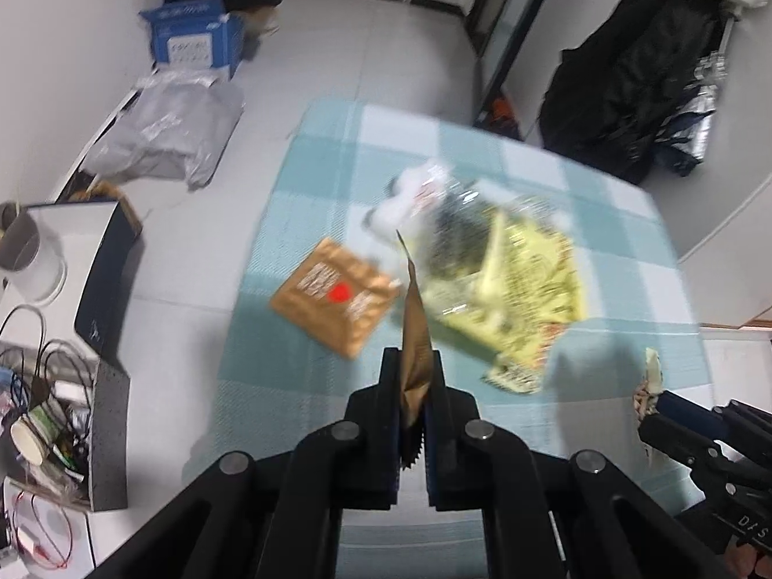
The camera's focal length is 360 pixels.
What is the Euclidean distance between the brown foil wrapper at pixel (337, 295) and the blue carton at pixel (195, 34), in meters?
1.095 m.
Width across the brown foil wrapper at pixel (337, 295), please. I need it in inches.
2.4 in.
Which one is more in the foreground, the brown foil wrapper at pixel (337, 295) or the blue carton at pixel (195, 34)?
The brown foil wrapper.
